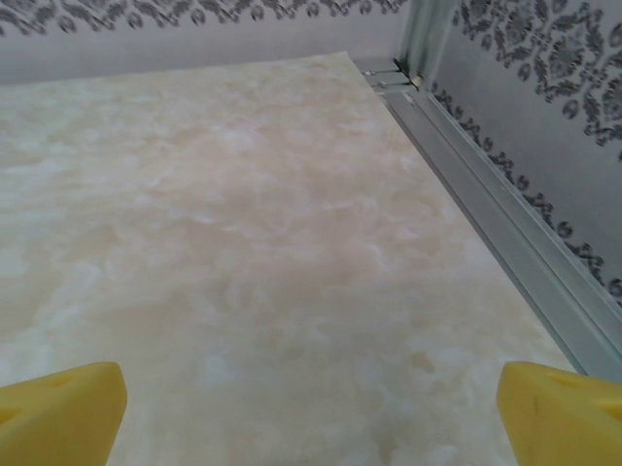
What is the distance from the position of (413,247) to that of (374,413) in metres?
0.112

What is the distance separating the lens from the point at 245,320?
214 millimetres

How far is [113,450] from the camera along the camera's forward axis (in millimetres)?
169

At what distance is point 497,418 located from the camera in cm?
19.1

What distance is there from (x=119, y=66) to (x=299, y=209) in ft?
0.813

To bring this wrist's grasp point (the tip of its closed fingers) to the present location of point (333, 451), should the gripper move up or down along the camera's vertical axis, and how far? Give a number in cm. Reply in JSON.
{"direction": "down", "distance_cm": 6.5}

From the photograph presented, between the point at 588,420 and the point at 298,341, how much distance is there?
0.513 ft

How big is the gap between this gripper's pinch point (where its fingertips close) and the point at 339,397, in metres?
0.109

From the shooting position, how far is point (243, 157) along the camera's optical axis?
299 millimetres

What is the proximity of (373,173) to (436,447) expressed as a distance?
0.192 metres

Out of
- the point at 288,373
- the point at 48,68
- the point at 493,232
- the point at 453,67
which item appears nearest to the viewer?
the point at 288,373

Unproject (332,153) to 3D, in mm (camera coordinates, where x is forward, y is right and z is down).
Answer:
(312, 18, -68)

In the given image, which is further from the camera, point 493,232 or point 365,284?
point 493,232

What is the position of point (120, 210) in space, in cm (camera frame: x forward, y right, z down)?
(25.7, -12.8, -1.8)

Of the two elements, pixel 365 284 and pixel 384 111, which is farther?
pixel 384 111

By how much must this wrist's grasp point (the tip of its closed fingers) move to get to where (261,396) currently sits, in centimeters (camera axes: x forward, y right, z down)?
(9.6, -2.5, 4.4)

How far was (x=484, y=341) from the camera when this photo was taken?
21.8 centimetres

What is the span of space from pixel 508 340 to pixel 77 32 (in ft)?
1.380

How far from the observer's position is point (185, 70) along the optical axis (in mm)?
373

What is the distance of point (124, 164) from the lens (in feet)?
0.932

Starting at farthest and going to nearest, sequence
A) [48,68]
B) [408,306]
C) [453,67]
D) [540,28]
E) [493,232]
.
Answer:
1. [453,67]
2. [48,68]
3. [540,28]
4. [493,232]
5. [408,306]

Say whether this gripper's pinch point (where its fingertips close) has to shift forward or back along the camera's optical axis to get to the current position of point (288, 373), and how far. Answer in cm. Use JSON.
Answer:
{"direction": "forward", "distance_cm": 10.4}

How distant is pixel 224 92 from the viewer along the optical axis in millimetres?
354

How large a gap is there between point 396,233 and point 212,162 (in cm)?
14.8

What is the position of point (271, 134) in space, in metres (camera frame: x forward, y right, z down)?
(0.321, -0.033, -0.086)

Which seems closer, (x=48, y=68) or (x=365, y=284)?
(x=365, y=284)

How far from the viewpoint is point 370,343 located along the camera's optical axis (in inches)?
8.33
